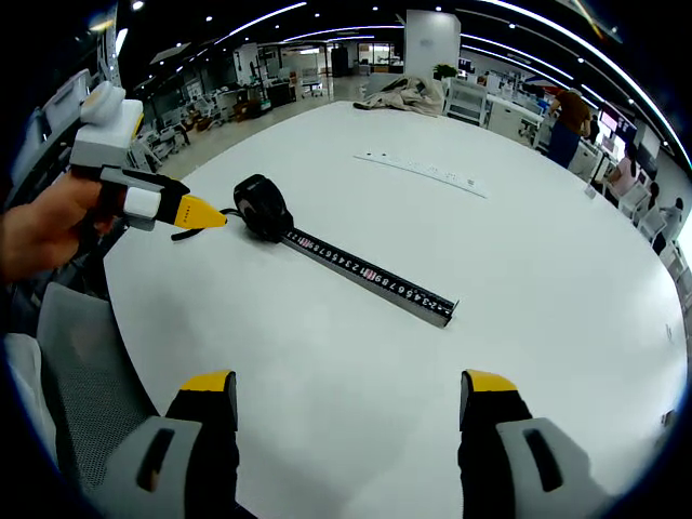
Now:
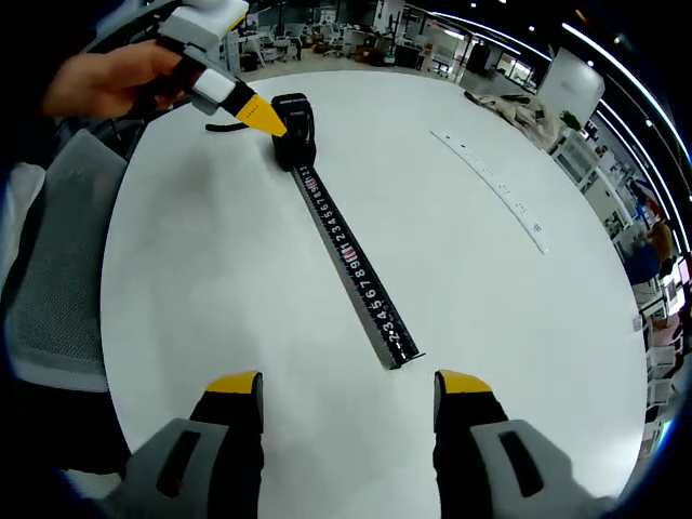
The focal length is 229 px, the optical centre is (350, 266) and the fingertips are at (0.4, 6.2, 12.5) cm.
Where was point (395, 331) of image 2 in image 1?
[431, 301]
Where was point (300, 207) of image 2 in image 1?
[309, 263]
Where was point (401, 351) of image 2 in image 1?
[444, 310]
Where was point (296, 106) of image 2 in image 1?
[261, 187]
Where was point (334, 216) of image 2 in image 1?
[341, 256]
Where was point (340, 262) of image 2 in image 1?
[366, 282]
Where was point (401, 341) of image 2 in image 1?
[439, 304]
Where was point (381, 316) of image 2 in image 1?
[417, 298]
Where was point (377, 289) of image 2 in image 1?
[403, 284]
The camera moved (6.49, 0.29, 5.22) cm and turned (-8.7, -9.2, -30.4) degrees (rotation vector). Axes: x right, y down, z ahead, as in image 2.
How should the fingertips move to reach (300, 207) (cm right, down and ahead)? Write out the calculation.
Same point in image 1: (309, 263)
Lens distortion: small
Corrected for the turn = (309, 263) rotated by (8.7, 9.2, 30.4) degrees = (360, 219)
Shift in x = 360 - 300 = 60 px
Pixels from centre = 360 - 350 = 10 px
Depth = (focal length · move right - pixels from centre · move ahead) / shift = (229 · 6.49 - 10 · 5.22) / 60 = (1486.21 - 52.2) / 60 = 1434.01 / 60 = 23.9 cm
Right of the camera ≈ -5.5 cm
Down from the camera ≈ -6.5 cm
From the fingertips = (right, down, depth) - fingertips = (-5.5, -6.5, 23.9) - (0.4, 6.2, 12.5) = (-5.9, -12.7, 11.4) cm
Would the fingertips close on that exact spot? no
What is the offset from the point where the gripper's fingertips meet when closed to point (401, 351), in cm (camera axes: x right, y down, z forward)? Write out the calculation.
Same point in image 1: (444, 310)
Lens distortion: small
Corrected for the turn = (444, 310) rotated by (8.7, 9.2, 30.4) degrees = (456, 331)
Shift in x = 456 - 401 = 55 px
Pixels from centre = 456 - 350 = 106 px
Depth = (focal length · move right - pixels from centre · move ahead) / shift = (229 · 6.49 - 106 · 5.22) / 55 = (1486.21 - 553.32) / 55 = 932.89 / 55 = 17.0 cm
Right of the camera ≈ 4.0 cm
Down from the camera ≈ 6.7 cm
From the fingertips = (right, down, depth) - fingertips = (4.0, 6.7, 17.0) - (0.4, 6.2, 12.5) = (3.6, 0.5, 4.5) cm
Would the fingertips close on that exact spot? no
